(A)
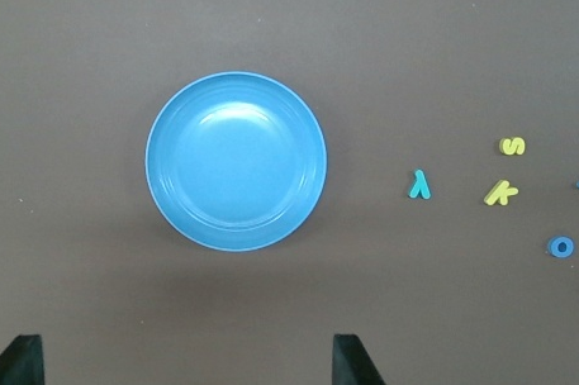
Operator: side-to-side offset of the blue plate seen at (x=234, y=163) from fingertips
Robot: right: 2.6 centimeters
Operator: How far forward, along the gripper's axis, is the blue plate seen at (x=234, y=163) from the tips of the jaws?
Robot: 39.3 centimeters
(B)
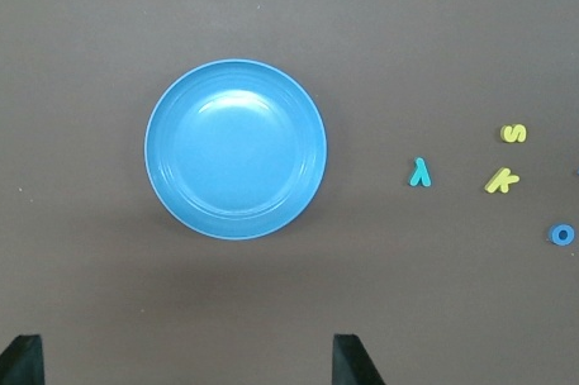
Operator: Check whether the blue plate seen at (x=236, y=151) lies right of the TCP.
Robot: yep
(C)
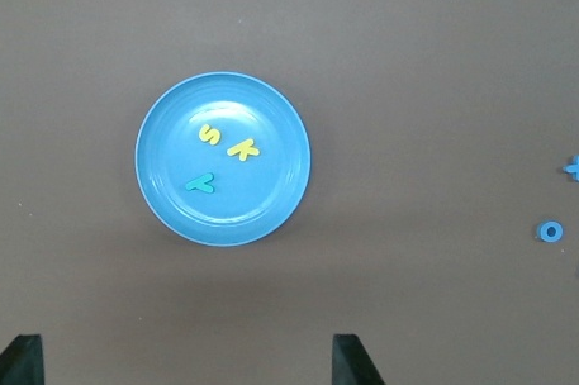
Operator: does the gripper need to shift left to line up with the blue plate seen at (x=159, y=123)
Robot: yep
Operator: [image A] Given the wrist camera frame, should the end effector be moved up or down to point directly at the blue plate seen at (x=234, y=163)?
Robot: up
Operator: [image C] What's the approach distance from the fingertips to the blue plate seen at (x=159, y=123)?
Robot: 40.6 centimeters
